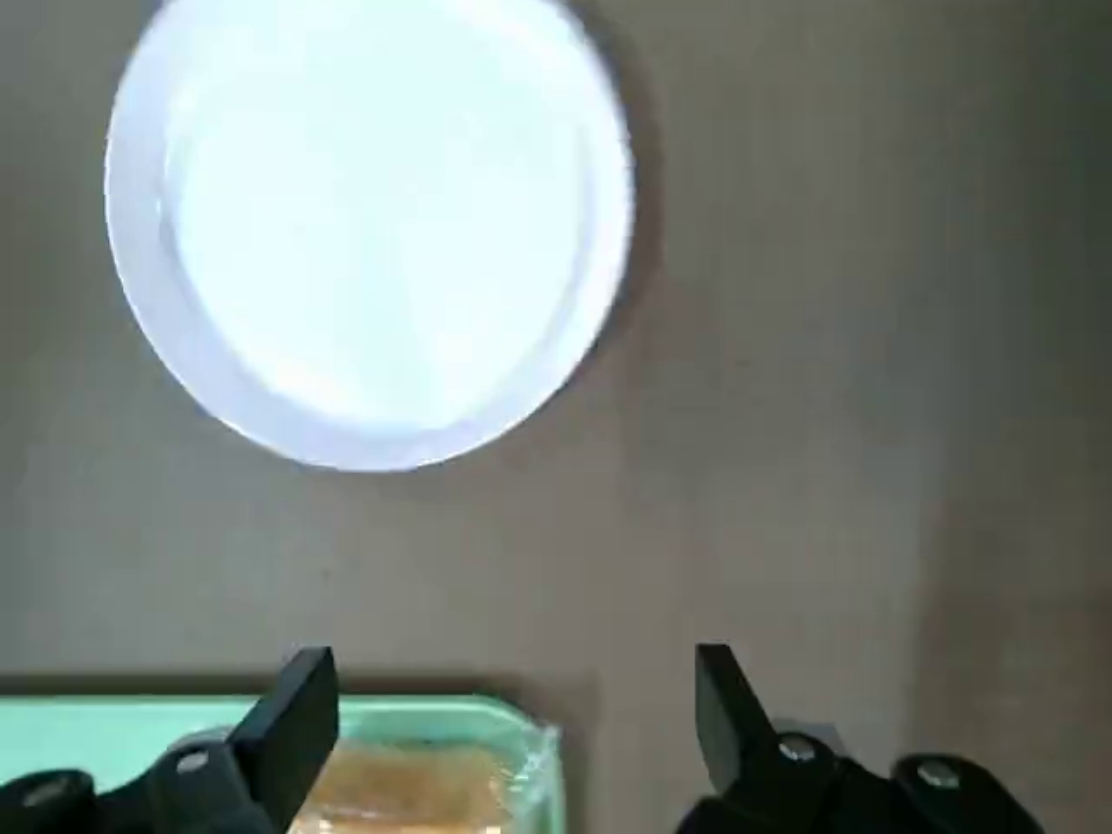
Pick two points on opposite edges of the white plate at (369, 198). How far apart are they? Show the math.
Actual size ≈ 19.1 cm
Edge pixels: (110, 235), (629, 235)
Size in pixels = 629 - 110 = 519 px
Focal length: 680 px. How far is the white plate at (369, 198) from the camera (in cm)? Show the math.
Distance from the camera = focal length · actual size / size in pixels = 680 · 19.1 / 519 = 25.0 cm
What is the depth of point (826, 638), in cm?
26.5
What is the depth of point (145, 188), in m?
0.248
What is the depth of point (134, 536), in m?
0.277
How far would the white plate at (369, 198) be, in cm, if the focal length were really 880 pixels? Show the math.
Distance from the camera = focal length · actual size / size in pixels = 880 · 19.1 / 519 = 32.4 cm
